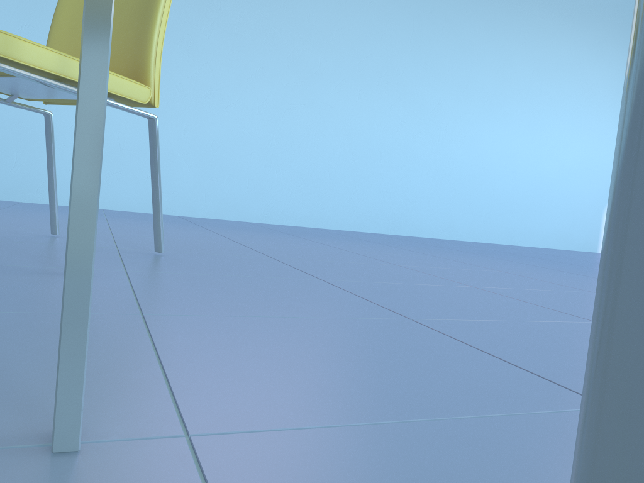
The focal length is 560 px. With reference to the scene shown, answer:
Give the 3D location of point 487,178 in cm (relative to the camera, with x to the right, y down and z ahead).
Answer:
(112, -42, 378)

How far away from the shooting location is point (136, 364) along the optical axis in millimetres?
500

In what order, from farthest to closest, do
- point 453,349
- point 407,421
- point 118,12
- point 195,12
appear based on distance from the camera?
point 195,12
point 118,12
point 453,349
point 407,421

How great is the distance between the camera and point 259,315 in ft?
2.49

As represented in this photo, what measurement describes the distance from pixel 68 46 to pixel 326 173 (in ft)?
7.09

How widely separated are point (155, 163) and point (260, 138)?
2032 mm

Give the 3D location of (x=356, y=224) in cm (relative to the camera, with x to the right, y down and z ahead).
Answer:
(21, -10, 350)

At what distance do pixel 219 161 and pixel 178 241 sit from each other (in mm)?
1576

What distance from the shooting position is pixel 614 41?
4221 mm

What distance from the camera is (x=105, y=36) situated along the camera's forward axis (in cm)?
31

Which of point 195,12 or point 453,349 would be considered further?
point 195,12

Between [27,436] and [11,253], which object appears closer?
[27,436]

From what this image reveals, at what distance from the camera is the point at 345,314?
0.82m

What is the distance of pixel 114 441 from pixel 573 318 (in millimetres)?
882

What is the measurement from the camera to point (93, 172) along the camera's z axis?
32 centimetres

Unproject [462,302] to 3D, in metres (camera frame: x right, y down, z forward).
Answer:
(0.27, 0.12, 1.06)

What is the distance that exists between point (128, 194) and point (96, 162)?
288 centimetres

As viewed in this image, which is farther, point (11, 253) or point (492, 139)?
point (492, 139)

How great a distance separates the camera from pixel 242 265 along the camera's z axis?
4.17 ft

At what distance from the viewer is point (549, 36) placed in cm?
396

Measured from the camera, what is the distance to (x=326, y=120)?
3.36 metres

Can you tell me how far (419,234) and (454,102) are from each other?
89 cm

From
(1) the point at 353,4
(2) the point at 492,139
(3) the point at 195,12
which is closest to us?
(3) the point at 195,12
